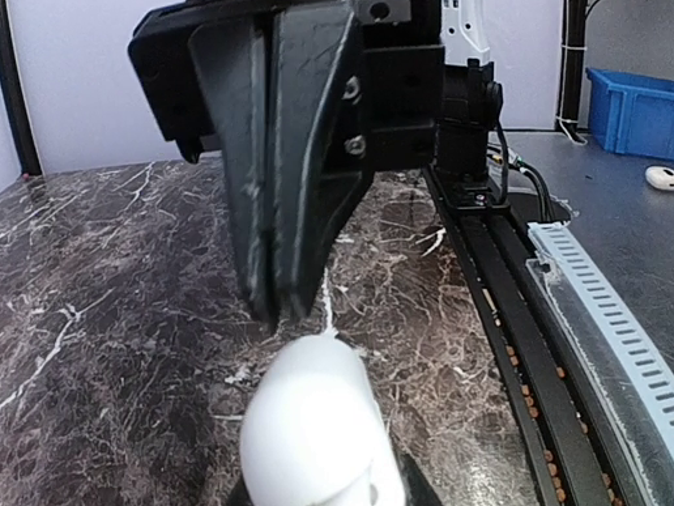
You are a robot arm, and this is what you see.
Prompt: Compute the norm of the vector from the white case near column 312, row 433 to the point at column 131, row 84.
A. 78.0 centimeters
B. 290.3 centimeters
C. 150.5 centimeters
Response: A. 78.0 centimeters

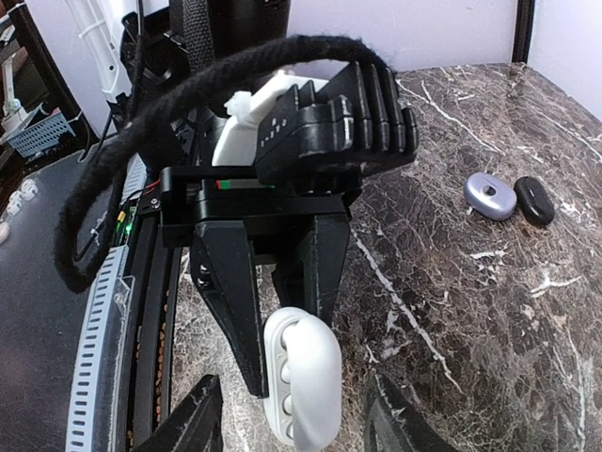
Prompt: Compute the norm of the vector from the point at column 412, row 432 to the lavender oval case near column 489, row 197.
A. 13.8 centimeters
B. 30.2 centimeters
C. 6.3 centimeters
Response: B. 30.2 centimeters

